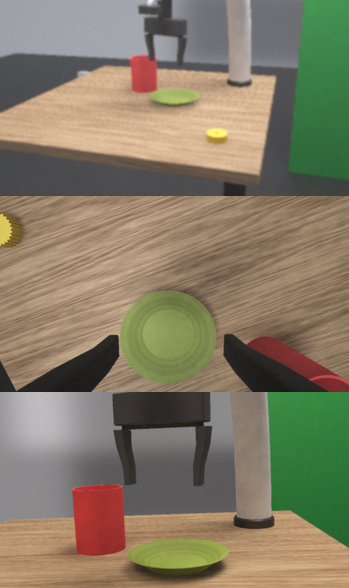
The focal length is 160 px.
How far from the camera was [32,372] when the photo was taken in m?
0.286

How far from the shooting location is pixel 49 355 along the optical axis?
28.4 cm

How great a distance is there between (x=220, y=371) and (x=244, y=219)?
0.875 ft

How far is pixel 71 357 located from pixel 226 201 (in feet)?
1.228

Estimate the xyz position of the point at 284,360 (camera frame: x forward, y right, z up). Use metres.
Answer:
(0.215, 0.146, -0.089)

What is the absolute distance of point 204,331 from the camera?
272 mm

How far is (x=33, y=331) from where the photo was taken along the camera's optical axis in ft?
0.913

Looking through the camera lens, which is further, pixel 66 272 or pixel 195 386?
pixel 195 386

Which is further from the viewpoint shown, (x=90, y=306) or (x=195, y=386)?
(x=195, y=386)

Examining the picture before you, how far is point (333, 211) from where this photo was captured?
10.59 inches

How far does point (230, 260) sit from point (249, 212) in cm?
8.4

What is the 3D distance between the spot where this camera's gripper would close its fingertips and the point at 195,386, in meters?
0.194

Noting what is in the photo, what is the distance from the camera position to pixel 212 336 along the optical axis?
26.7cm

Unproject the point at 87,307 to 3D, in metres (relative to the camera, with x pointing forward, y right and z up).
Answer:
(0.276, -0.148, -0.023)

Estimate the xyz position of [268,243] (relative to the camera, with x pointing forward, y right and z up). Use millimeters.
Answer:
(272, 158, 86)

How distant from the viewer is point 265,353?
24.4cm

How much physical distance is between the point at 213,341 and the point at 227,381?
0.311ft

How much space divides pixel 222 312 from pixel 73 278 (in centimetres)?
25.8

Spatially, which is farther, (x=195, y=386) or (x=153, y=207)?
(x=195, y=386)

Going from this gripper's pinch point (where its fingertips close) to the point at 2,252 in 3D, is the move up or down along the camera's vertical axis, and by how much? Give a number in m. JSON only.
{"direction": "up", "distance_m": 0.115}

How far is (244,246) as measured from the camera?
27.2 cm

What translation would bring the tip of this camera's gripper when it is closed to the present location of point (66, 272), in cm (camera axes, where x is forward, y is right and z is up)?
(11.9, -17.7, 8.3)

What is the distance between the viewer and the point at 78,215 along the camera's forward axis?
26.0 cm

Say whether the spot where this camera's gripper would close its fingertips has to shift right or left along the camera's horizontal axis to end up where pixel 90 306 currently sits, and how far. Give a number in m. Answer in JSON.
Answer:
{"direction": "left", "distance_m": 0.141}

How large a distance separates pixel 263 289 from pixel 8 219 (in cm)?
41.8
